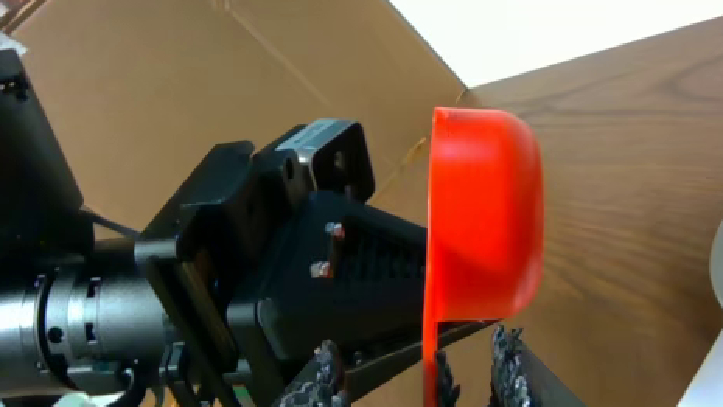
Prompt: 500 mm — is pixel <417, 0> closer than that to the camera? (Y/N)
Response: N.

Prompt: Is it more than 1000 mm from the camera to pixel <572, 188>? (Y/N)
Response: N.

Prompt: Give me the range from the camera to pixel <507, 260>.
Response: Around 107 mm.

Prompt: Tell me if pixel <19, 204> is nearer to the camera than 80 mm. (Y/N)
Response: N.

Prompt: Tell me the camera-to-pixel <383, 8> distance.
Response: Around 923 mm.

